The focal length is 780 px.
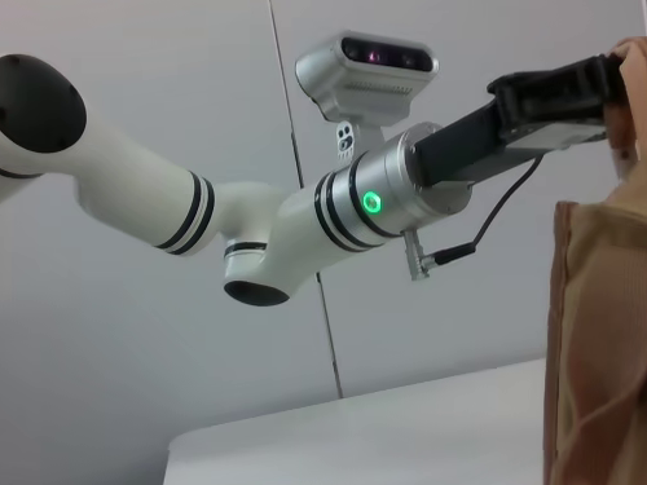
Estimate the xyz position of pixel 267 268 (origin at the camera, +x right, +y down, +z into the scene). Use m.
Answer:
(-0.038, 0.017, 0.527)

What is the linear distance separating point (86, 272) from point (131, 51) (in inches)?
9.27

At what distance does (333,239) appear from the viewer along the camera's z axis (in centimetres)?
47.8

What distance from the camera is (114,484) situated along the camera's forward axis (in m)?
0.864

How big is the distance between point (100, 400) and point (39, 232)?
0.637 ft

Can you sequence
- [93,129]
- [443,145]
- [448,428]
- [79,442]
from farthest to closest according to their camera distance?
[79,442] → [448,428] → [93,129] → [443,145]

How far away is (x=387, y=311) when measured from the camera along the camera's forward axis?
88.1 cm

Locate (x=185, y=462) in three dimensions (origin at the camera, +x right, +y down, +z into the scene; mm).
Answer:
(-135, 216, 760)

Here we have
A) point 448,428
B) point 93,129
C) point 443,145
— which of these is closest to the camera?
point 443,145

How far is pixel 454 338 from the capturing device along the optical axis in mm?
895

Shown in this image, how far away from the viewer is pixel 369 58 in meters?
0.457

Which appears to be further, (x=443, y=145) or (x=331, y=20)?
(x=331, y=20)

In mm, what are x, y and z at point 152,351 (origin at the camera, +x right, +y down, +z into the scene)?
(-187, 119, 849)

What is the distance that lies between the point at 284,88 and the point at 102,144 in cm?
38.6

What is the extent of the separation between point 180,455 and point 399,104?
46.1cm

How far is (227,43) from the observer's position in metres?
0.817

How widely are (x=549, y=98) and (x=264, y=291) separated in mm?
260

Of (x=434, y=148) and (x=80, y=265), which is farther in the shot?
(x=80, y=265)

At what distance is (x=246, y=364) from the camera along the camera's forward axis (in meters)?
0.864

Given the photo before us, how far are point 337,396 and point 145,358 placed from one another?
0.715 ft

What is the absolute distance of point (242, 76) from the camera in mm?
824

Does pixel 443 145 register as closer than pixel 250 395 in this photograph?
Yes

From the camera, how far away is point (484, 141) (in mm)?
374
